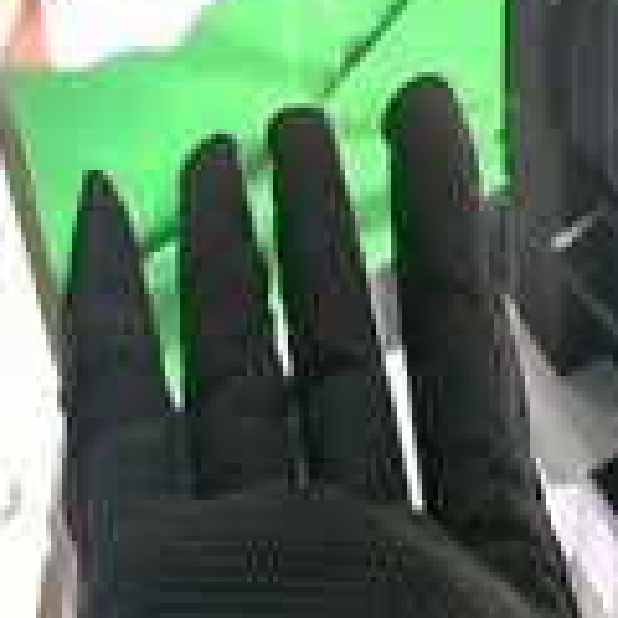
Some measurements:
Q: Pick the farther one: pixel (327, 28) or pixel (54, 543).
A: Pixel (327, 28) is farther.
Q: Can you tell how far pixel (208, 54) is from the camera in metres?
A: 1.47 m.
Q: Who's farther from the camera here, pixel (59, 229) or pixel (574, 342)?
A: Pixel (574, 342).
Q: What distance is pixel (301, 33) from the camera at in metres?
A: The depth is 1.52 m.
Q: What's the z-distance of pixel (486, 2) from the camera in metres?
A: That's 1.68 m.
Q: I want to know how far pixel (574, 342) is from pixel (59, 229). Give it in metres.
A: 3.45 m or so.
